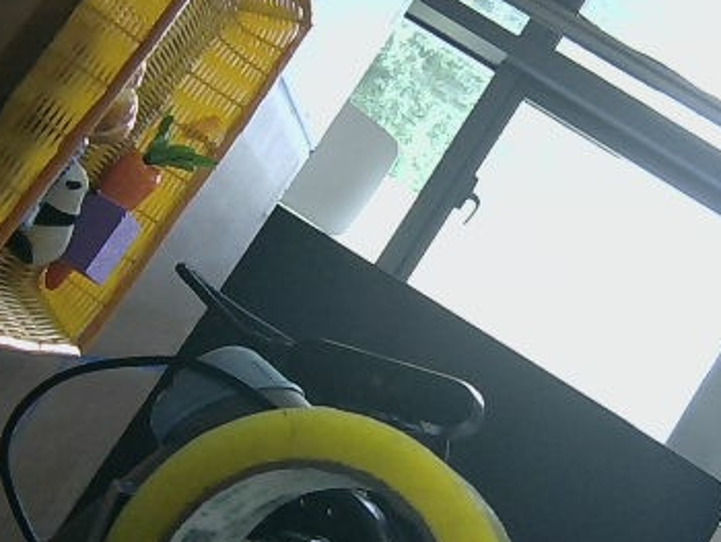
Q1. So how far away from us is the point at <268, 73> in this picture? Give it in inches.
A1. About 37.1 in

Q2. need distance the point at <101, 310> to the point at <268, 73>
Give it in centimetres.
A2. About 27.5 cm

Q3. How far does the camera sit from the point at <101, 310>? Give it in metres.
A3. About 0.892 m

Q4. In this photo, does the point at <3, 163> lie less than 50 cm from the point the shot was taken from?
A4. No

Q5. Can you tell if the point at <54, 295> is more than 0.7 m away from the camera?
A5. Yes

